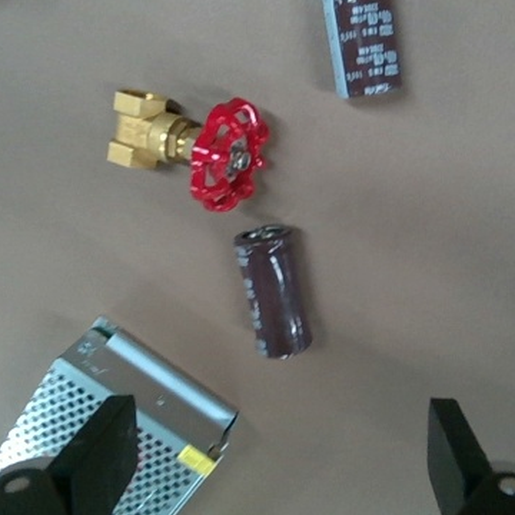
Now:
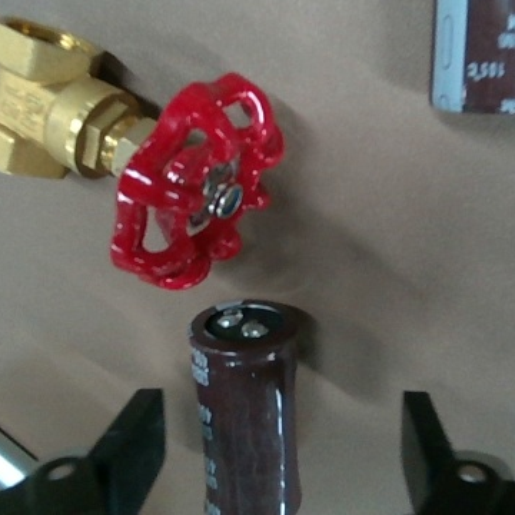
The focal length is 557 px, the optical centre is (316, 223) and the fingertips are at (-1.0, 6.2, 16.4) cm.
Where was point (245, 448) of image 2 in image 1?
[272, 299]
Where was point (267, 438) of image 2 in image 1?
[284, 292]
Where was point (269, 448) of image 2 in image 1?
[285, 298]
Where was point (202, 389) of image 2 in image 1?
[245, 270]
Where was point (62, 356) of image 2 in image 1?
[163, 278]
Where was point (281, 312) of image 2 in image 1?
[283, 226]
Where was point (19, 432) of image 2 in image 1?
[142, 336]
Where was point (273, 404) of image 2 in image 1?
[285, 270]
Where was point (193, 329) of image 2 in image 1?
[236, 240]
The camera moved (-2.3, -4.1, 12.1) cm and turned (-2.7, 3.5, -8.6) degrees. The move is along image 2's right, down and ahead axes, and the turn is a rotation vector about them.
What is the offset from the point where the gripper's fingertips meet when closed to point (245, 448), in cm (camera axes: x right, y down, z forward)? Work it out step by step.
In image 1: (272, 299)
Lens distortion: small
With the camera's turn undone = (272, 299) rotated by (2.7, -3.5, 8.6) degrees = (229, 263)
Parallax in y = 263 − 448 = -185 px
Pixels from centre = 263 − 223 = 40 px
Depth = (focal length × move down − pixels from centre × move ahead) ÷ parallax = (557 × (-4.1) − 40 × 12.1) ÷ (-185) = (-2283.7 − 484) ÷ (-185) = -2767.7 ÷ (-185) = 15.0 cm
Right of the camera = (x − centre x) × depth ÷ focal length = (245 − 316) × 15.0 ÷ 557 = -1.9 cm
Down from the camera = (y − centre y) × depth ÷ focal length = (448 − 223) × 15.0 ÷ 557 = 6.1 cm
From the fingertips = (right, down, depth) − fingertips = (-1.9, 6.1, 15.0) − (-1.0, 6.2, 16.4) = (-0.9, -0.1, -1.4) cm
Between the fingers? yes
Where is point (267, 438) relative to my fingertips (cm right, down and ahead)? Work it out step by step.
In image 1: (284, 292)
Lens distortion: small
With the camera's turn undone = (284, 292) rotated by (2.7, -3.5, 8.6) degrees = (242, 258)
Parallax in y = 258 − 438 = -180 px
Pixels from centre = 258 − 223 = 35 px
Depth = (focal length × move down − pixels from centre × move ahead) ÷ parallax = (557 × (-4.1) − 35 × 12.1) ÷ (-180) = (-2283.7 − 423.5) ÷ (-180) = -2707.2 ÷ (-180) = 15.0 cm
Right of the camera = (x − centre x) × depth ÷ focal length = (267 − 316) × 15.0 ÷ 557 = -1.3 cm
Down from the camera = (y − centre y) × depth ÷ focal length = (438 − 223) × 15.0 ÷ 557 = 5.8 cm
From the fingertips = (right, down, depth) − fingertips = (-1.3, 5.8, 15.0) − (-1.0, 6.2, 16.4) = (-0.3, -0.4, -1.4) cm
Between the fingers? yes
